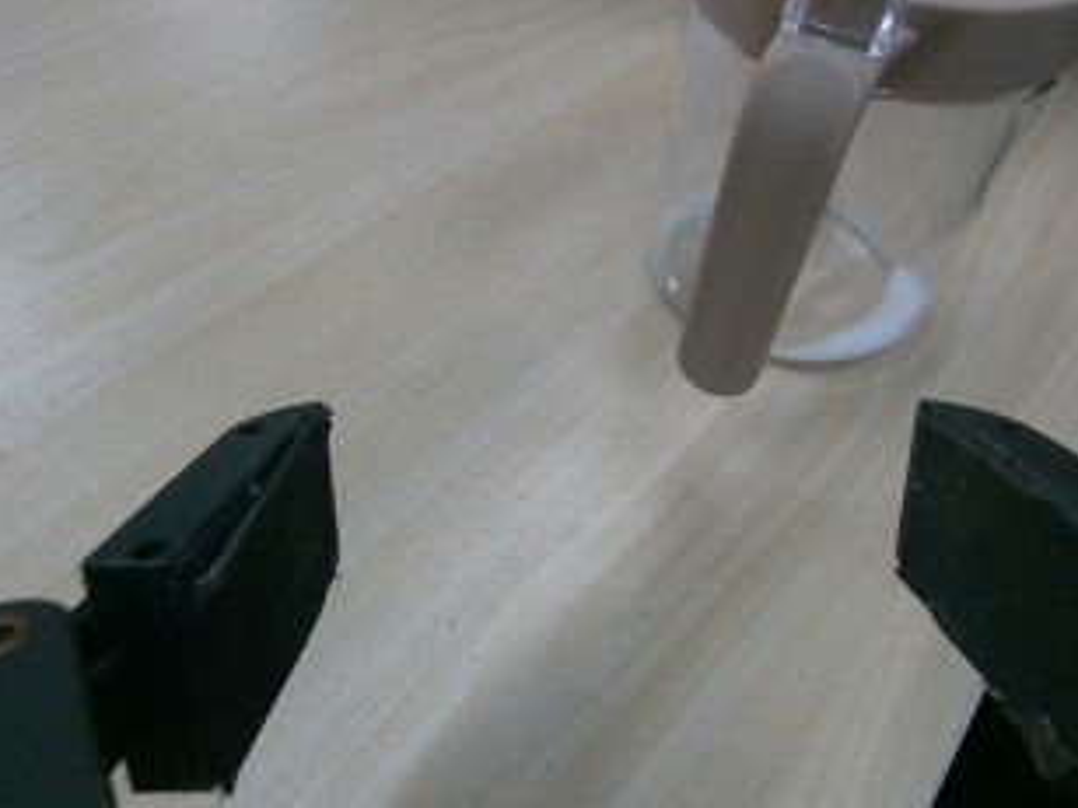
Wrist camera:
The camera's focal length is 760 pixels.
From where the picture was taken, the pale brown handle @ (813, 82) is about 11.6 cm away.
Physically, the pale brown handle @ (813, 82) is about 6.7 cm in length.
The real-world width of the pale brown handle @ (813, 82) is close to 1.7 cm.
